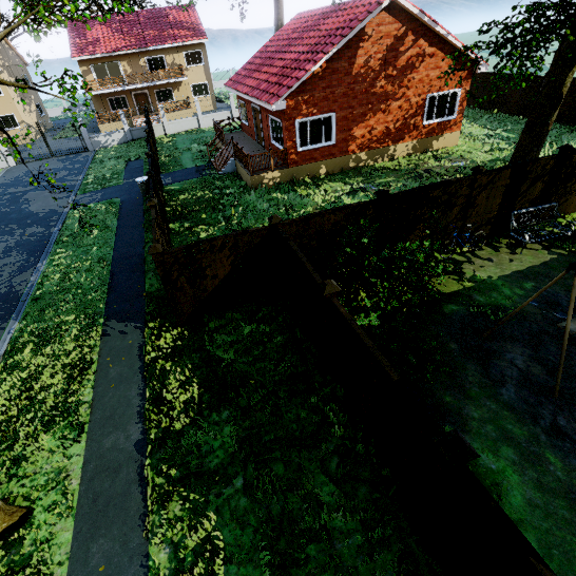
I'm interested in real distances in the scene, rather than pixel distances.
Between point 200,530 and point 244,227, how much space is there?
10.1 metres

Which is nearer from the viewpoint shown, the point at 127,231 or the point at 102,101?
the point at 127,231

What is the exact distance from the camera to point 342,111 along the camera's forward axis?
1598cm

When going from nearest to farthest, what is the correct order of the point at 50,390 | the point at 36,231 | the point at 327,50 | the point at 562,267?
the point at 50,390 < the point at 562,267 < the point at 327,50 < the point at 36,231

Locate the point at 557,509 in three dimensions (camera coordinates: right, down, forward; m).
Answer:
(3.96, 3.26, 5.31)

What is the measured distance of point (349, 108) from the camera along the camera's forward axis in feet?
52.6

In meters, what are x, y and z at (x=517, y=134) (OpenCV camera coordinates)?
(12.68, -8.57, 19.41)

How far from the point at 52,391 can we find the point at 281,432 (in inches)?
227

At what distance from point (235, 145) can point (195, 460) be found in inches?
626

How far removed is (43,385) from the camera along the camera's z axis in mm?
8075

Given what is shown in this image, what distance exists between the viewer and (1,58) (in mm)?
31782

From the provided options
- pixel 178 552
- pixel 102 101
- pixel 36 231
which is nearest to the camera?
pixel 178 552

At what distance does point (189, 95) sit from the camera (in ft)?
122

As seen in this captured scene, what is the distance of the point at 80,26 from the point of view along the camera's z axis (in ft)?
108

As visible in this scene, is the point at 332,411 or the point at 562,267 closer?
the point at 332,411

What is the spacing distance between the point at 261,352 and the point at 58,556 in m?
4.94

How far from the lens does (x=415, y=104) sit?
17103 millimetres

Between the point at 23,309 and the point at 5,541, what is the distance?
299 inches

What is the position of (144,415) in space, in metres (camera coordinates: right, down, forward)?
(-3.15, 2.75, 7.22)

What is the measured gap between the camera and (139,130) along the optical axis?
28.7m

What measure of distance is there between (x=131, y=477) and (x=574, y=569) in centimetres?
686

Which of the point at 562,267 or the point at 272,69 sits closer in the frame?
the point at 562,267

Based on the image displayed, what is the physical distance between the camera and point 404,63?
1579 cm
